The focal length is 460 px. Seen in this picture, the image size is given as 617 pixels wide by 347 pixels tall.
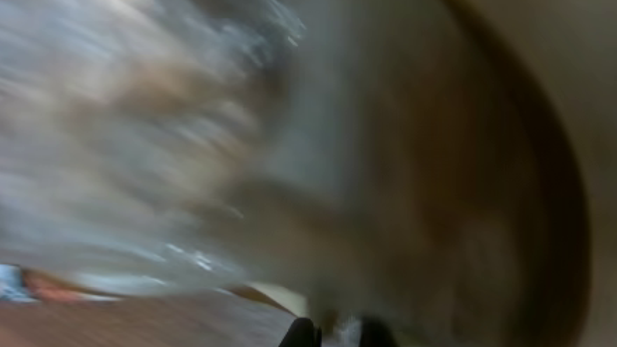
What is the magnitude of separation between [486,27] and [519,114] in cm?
1.8

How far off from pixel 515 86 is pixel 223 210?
0.066 metres

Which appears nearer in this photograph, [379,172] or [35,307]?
[379,172]

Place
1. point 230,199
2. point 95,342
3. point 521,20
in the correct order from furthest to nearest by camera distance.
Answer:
point 95,342 → point 230,199 → point 521,20

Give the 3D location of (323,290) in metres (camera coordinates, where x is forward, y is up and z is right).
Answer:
(0.100, -0.026, 0.003)

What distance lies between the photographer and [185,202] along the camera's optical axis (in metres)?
0.104

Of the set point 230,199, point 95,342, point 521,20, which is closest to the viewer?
point 521,20

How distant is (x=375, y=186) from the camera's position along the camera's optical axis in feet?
0.310

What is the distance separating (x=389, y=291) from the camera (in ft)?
0.320

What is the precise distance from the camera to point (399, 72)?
0.292 ft

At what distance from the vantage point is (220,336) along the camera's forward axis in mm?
110

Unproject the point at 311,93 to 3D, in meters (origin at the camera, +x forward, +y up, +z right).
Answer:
(0.094, 0.016, 0.001)

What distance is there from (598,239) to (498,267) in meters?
0.020

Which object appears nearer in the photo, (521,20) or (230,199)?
(521,20)

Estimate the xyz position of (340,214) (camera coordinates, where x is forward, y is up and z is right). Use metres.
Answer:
(0.097, -0.009, 0.007)

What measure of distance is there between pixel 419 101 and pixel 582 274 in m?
0.049

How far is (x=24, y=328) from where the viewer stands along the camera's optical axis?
0.431 ft

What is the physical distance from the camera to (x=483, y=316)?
0.315ft

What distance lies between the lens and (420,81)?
0.291 feet

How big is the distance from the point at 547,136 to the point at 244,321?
7.7 cm

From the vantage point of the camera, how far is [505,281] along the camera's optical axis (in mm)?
94
